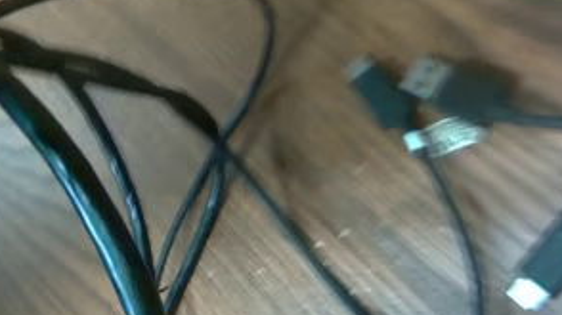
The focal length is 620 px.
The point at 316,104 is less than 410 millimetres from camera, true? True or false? True.
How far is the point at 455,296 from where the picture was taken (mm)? About 200 millimetres.
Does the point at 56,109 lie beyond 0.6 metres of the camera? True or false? False.
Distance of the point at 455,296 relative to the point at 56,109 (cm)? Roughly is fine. About 23 centimetres.
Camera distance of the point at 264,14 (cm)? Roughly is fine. About 25 centimetres.
